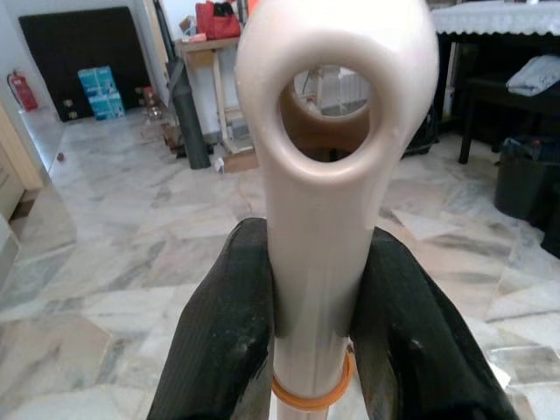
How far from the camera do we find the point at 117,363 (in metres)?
1.022

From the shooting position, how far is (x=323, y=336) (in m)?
0.083

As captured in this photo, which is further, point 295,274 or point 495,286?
point 495,286

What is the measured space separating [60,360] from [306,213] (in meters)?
1.269

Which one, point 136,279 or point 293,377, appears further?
point 136,279

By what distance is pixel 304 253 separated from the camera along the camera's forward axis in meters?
0.066

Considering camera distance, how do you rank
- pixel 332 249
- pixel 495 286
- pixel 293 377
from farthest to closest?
pixel 495 286 > pixel 293 377 > pixel 332 249

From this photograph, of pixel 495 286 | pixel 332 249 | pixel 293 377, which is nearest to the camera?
pixel 332 249

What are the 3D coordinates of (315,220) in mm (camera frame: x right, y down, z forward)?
(6, 2, 62)

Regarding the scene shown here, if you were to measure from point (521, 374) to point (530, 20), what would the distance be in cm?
142.8

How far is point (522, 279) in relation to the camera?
1163mm

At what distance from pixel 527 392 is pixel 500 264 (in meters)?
0.472

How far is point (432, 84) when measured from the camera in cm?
7.6

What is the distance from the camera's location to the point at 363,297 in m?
0.078

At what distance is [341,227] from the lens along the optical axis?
0.210 feet

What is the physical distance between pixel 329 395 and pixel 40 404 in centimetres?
116.0

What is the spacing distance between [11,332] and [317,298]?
1.462 m

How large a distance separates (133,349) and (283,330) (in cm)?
114.5

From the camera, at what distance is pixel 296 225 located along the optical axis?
0.064 meters

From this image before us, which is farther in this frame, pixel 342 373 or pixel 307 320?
pixel 342 373

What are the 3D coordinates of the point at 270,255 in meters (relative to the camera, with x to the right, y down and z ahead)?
(-0.003, 0.009, 0.072)

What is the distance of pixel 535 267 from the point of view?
1.209 metres

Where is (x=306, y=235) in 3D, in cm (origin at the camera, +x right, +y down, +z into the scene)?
(0.4, 0.5, 6.4)
